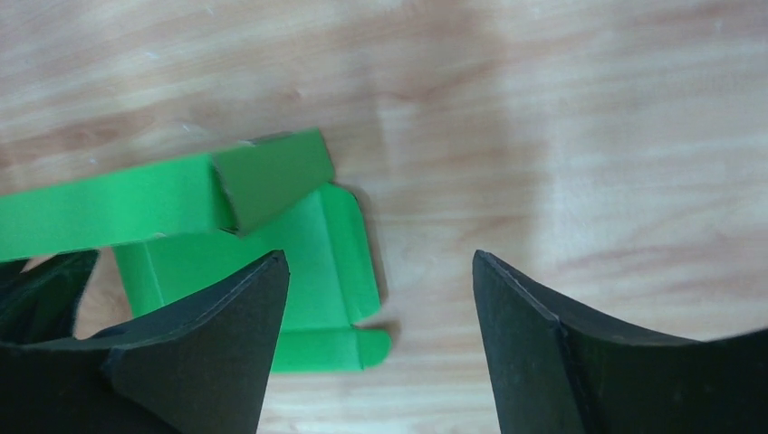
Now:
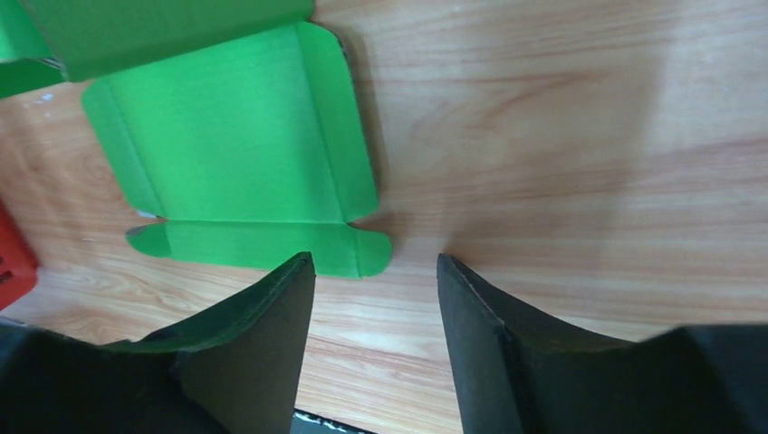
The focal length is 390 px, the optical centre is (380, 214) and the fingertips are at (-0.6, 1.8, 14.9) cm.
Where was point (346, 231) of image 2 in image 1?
[353, 332]
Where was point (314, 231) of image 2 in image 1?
[325, 335]
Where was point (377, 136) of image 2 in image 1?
[377, 258]
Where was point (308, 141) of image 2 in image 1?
[322, 262]
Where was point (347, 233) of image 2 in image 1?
[350, 331]
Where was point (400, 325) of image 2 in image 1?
[396, 410]
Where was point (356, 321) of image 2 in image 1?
[357, 411]
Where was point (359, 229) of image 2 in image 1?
[360, 328]
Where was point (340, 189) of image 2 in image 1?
[346, 297]
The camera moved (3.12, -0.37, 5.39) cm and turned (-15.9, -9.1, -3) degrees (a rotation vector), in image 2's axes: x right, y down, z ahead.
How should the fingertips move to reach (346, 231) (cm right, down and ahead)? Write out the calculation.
Same point in image 1: (353, 332)
Lens distortion: small
Corrected for the turn = (353, 332) rotated by (15.9, 9.1, 3) degrees = (412, 220)
Shift in x = 412 - 346 = 66 px
Pixels from centre = 412 - 380 = 32 px
Depth = (focal length * move right - pixels from centre * move ahead) / shift = (390 * 3.12 - 32 * 5.39) / 66 = (1216.8 - 172.48) / 66 = 1044.32 / 66 = 15.8 cm
Right of the camera = (x - centre x) * depth / focal length = (346 - 380) * 15.8 / 390 = -1.4 cm
Down from the camera = (y - centre y) * depth / focal length = (231 - 214) * 15.8 / 390 = 0.7 cm
Offset = (right, down, depth) - fingertips = (-1.4, 0.7, 15.8) - (-0.6, 1.8, 14.9) = (-0.8, -1.1, 0.9) cm
Is that point where the fingertips would close? maybe
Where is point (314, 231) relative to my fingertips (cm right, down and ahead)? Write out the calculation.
Same point in image 1: (325, 335)
Lens distortion: small
Corrected for the turn = (325, 335) rotated by (15.9, 9.1, 3) degrees = (386, 221)
Shift in x = 386 - 314 = 72 px
Pixels from centre = 386 - 380 = 6 px
Depth = (focal length * move right - pixels from centre * move ahead) / shift = (390 * 3.12 - 6 * 5.39) / 72 = (1216.8 - 32.34) / 72 = 1184.46 / 72 = 16.5 cm
Right of the camera = (x - centre x) * depth / focal length = (314 - 380) * 16.5 / 390 = -2.8 cm
Down from the camera = (y - centre y) * depth / focal length = (231 - 214) * 16.5 / 390 = 0.7 cm
Offset = (right, down, depth) - fingertips = (-2.8, 0.7, 16.5) - (-0.6, 1.8, 14.9) = (-2.2, -1.1, 1.6) cm
Is that point where the fingertips would close? no
